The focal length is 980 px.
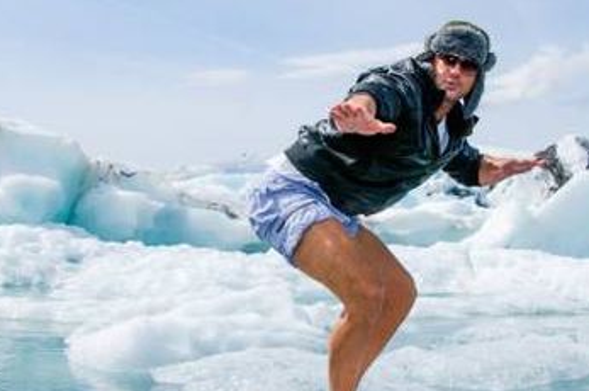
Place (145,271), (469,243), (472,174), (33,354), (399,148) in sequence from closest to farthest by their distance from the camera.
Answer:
(399,148) < (472,174) < (33,354) < (145,271) < (469,243)

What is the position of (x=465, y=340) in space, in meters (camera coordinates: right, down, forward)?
(1.28, 1.09, 7.30)

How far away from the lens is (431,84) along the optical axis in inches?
124

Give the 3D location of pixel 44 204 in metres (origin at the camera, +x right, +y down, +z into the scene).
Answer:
(-4.65, 0.17, 18.77)

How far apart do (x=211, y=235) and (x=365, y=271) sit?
1718cm

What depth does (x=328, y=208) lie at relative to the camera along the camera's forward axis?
329 centimetres

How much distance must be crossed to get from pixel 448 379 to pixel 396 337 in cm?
251

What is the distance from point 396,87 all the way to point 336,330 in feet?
3.02

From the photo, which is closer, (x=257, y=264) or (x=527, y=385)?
(x=527, y=385)

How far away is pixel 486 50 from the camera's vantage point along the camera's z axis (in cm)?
317

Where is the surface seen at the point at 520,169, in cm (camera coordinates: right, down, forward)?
(89, -10, 382)

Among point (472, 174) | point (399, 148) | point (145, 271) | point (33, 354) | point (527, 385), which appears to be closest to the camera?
point (399, 148)

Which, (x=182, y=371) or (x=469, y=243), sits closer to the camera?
(x=182, y=371)

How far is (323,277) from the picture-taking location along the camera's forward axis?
10.9ft

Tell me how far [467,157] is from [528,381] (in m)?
1.73

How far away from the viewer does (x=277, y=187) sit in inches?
132

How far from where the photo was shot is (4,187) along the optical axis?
60.4 feet

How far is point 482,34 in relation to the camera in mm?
3170

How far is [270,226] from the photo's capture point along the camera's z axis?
11.1 feet

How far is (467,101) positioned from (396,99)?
465 mm

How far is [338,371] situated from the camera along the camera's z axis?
11.3 feet

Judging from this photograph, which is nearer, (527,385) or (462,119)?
(462,119)

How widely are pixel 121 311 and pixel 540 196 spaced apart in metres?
17.6
